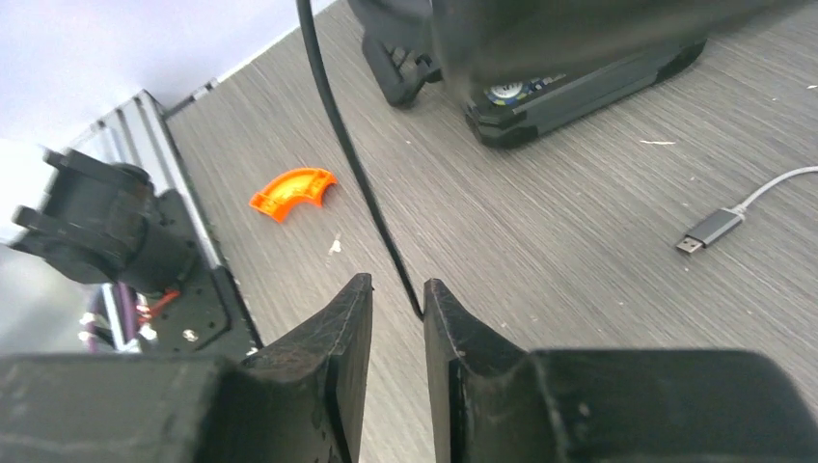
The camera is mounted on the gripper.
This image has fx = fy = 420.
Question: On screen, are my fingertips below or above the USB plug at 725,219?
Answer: In the image, the fingertips are below the USB plug at 725,219.

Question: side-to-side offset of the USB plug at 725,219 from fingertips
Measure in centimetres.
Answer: To line the gripper up with the USB plug at 725,219, it needs to move 23.5 centimetres right.

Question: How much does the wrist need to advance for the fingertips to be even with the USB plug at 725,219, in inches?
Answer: Measured along the approach axis, the fingertips are short of the USB plug at 725,219 by 4.6 inches.

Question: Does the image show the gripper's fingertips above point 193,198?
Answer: No.

